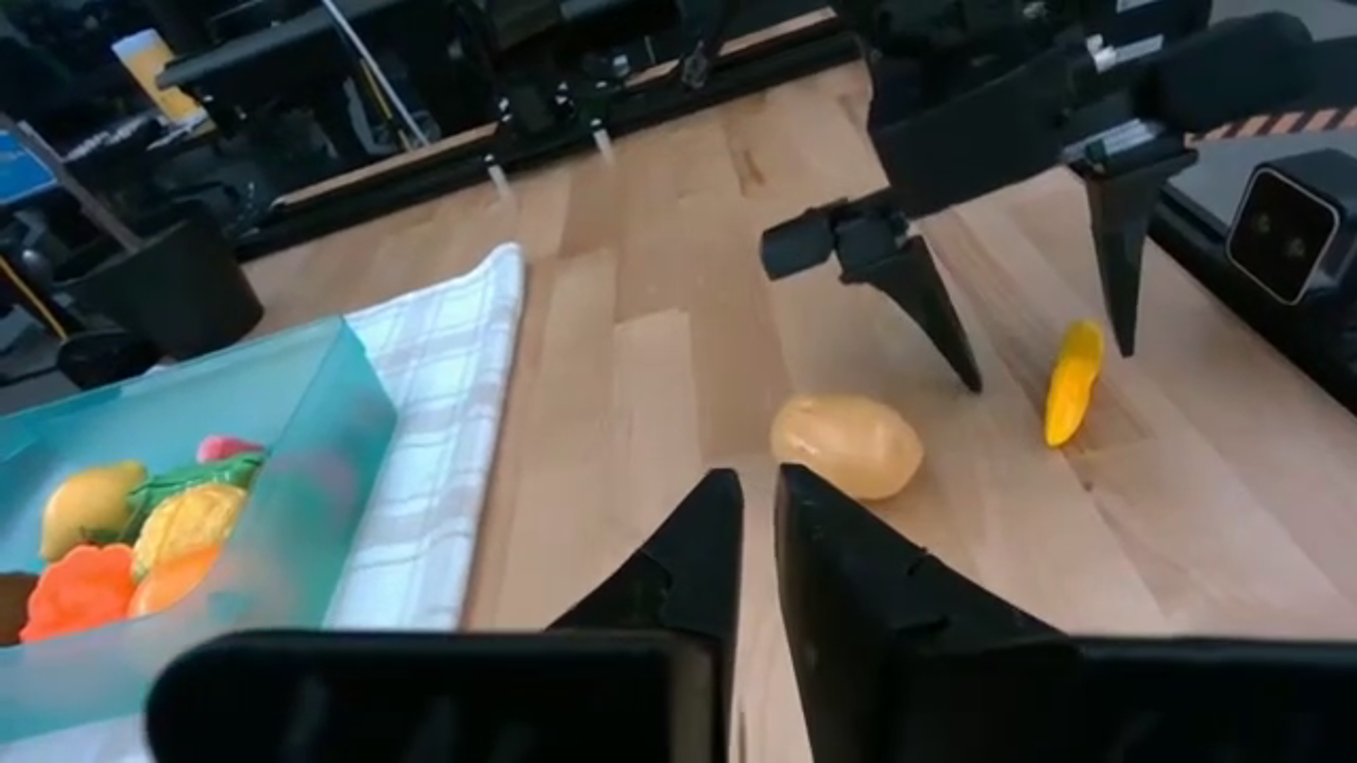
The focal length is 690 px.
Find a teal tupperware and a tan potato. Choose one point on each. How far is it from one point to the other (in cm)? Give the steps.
Teal tupperware: at (77, 668), depth ≈ 26.6 cm
Tan potato: at (840, 435), depth ≈ 25.6 cm
Difference across the image ≈ 31.0 cm
Depth difference = 26.6 - 25.6 = 1.0 cm
Distance = √(difference across the image² + depth difference²) = √(31.0² + 1.0²) = 31.0 cm
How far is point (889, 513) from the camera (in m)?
0.26
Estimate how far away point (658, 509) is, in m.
0.30
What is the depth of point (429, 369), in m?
0.43
